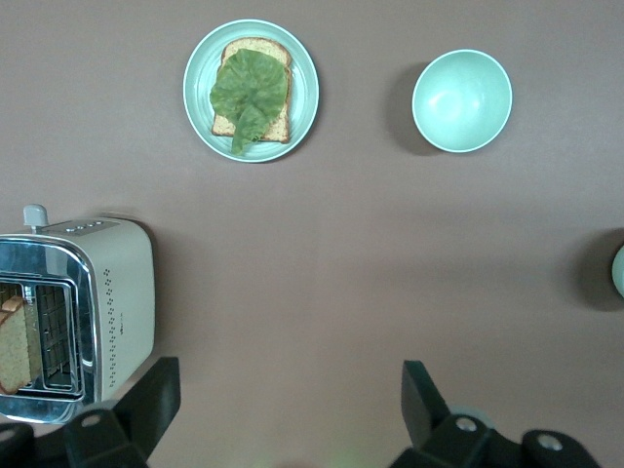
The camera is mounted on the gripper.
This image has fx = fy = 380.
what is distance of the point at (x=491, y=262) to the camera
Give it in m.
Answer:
The point at (x=491, y=262) sits about 0.606 m away.
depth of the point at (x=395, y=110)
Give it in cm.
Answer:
I'd say 56.8 cm.
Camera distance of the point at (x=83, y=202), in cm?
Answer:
It's 61.1 cm away.
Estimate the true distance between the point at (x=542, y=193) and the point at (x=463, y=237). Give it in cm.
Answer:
approx 13.7 cm
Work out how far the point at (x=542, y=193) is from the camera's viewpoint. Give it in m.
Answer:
It's roughly 0.583 m from the lens.
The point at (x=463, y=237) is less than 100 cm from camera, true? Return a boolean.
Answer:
true
